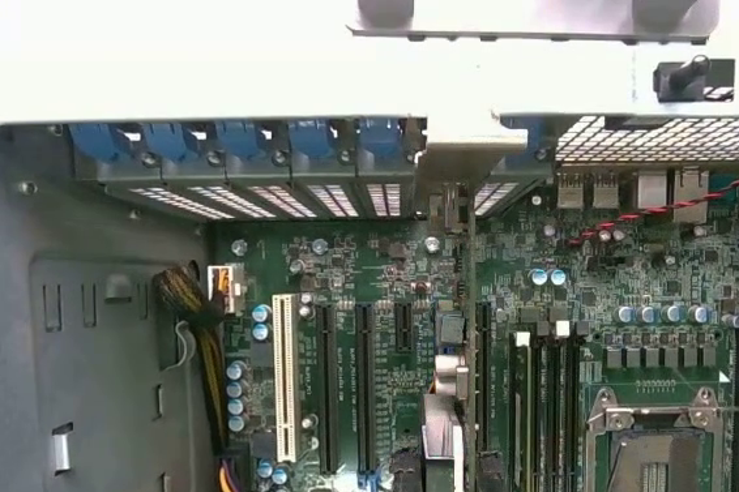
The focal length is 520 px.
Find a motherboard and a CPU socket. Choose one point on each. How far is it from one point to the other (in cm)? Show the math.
Motherboard: at (393, 279), depth ≈ 27.1 cm
CPU socket: at (653, 475), depth ≈ 28.0 cm
Gap across the image ≈ 17.8 cm
Depth gap = 28.0 - 27.1 = 0.9 cm
Distance = √(gap across the image² + depth gap²) = √(17.8² + 0.9²) = 17.8 cm
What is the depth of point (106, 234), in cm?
17.7
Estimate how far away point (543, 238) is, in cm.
27.1
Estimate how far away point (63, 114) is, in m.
0.12
